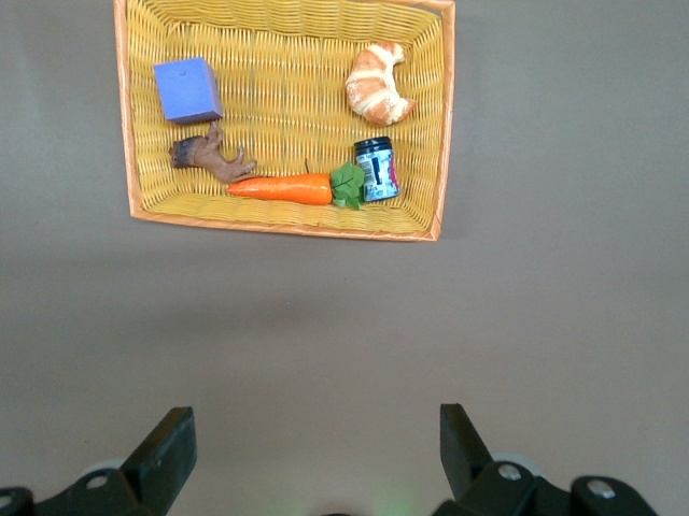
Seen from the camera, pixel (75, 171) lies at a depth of 57.1 centimetres.
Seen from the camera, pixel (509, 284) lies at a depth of 61.0 centimetres.
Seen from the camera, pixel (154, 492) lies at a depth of 11.7 centimetres.
